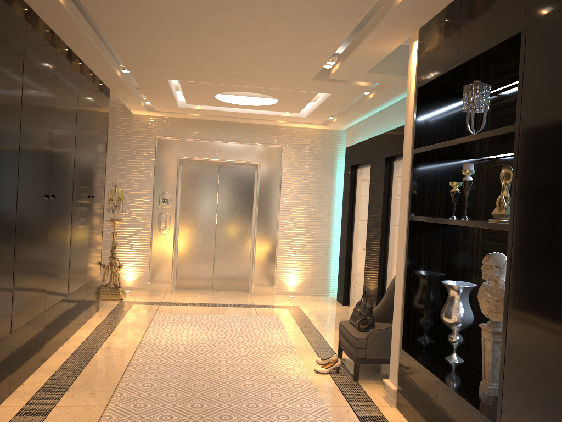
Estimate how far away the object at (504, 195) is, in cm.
270.8
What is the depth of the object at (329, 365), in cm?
420.2
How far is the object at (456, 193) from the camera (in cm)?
312.5
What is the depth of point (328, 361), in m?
4.353
